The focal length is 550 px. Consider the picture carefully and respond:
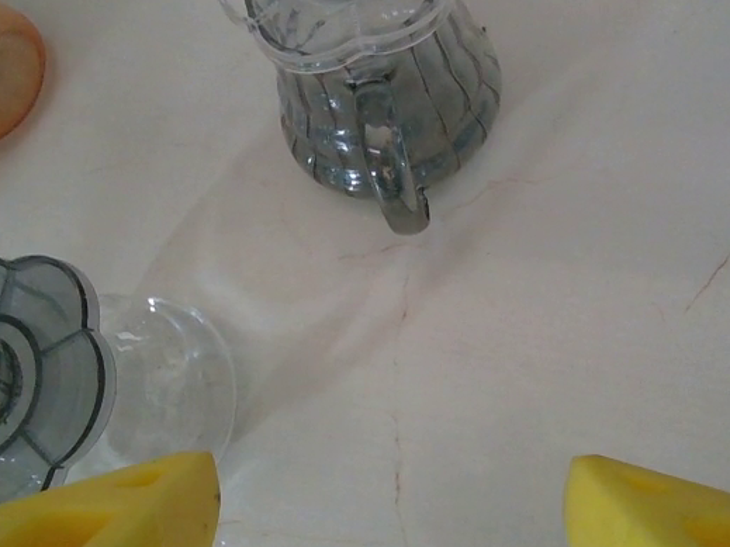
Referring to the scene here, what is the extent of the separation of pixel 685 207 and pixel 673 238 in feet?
0.052

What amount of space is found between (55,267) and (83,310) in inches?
0.84

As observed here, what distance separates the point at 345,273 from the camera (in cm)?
27.3

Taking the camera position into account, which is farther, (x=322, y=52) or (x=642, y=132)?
(x=642, y=132)

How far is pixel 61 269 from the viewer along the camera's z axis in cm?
19.3

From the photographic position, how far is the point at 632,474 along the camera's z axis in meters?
0.081

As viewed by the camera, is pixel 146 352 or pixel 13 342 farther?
pixel 146 352

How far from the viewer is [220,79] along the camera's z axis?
12.89 inches

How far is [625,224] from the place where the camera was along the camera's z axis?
246mm

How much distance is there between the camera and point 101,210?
0.322 metres

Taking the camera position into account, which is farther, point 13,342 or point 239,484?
point 239,484

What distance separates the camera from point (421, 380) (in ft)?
0.819

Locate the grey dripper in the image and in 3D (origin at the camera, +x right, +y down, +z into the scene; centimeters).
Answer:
(366, 73), at (0.1, -7.1, 19.9)

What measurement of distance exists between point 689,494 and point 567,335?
0.172 meters

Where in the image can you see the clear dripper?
(21, 369)

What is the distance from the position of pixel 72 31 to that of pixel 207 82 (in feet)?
0.384

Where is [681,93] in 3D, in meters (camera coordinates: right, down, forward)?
(0.150, -0.085, 0.256)

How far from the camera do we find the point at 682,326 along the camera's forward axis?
0.228 metres

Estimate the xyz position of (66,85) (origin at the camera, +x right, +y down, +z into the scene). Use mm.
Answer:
(-189, -120, 357)
